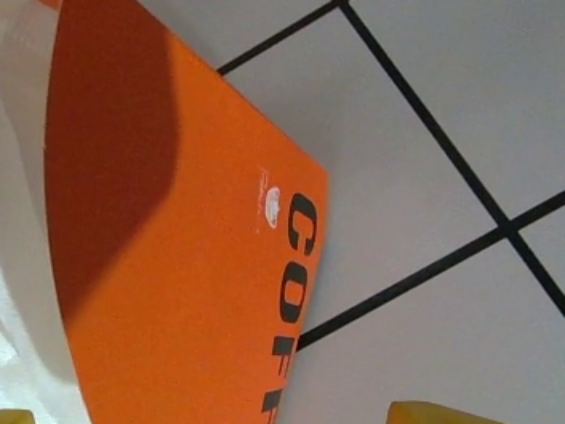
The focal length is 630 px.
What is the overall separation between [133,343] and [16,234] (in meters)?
0.029

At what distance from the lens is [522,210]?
0.206 meters

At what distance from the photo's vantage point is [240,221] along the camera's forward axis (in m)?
0.148

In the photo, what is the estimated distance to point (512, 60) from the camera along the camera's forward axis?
8.66 inches

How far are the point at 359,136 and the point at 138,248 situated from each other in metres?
0.125

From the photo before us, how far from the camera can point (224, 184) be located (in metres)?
0.140

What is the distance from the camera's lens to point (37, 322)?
101 mm

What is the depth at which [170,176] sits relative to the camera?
0.120m

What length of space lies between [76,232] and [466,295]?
13.9 centimetres

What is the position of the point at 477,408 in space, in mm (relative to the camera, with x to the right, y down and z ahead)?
(56, 57, 193)

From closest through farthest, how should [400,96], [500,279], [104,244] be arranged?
[104,244] → [500,279] → [400,96]

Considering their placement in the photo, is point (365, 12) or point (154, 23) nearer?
point (154, 23)

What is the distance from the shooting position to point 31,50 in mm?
95

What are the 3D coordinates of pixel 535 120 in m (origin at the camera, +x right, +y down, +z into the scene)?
(0.080, -0.029, 0.213)

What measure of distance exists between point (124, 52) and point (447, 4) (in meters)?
0.156

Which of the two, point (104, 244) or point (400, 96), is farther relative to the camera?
point (400, 96)

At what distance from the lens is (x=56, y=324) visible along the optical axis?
98mm
